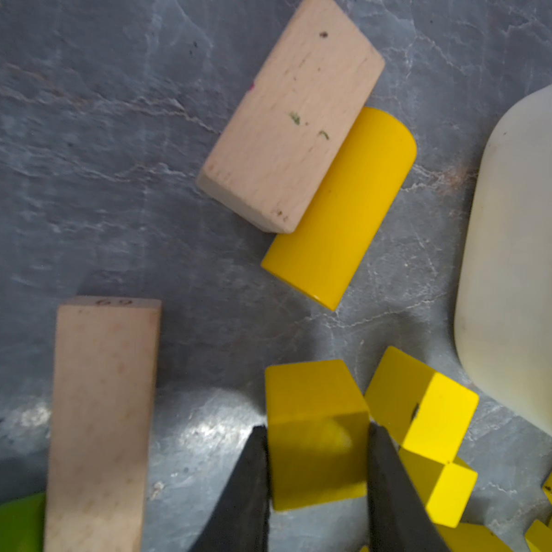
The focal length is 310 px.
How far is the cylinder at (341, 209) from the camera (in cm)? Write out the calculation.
Physical size ≈ 6.0 cm
Opposite edges: (297, 288), (394, 117)
Apparent size = √((394 − 297)² + (288 − 117)²) = 197 px
Depth = focal length × physical size ÷ apparent size = 310 × 6.0 ÷ 197 = 9.4 cm
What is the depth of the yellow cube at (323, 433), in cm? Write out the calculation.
Physical size ≈ 2.8 cm
Opposite edges: (267, 439), (367, 430)
Apparent size = √((367 − 267)² + (439 − 430)²) = 100 px
Depth = focal length × physical size ÷ apparent size = 310 × 2.8 ÷ 100 = 8.7 cm
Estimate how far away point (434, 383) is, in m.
0.118
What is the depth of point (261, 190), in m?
0.085
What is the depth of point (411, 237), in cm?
14.4
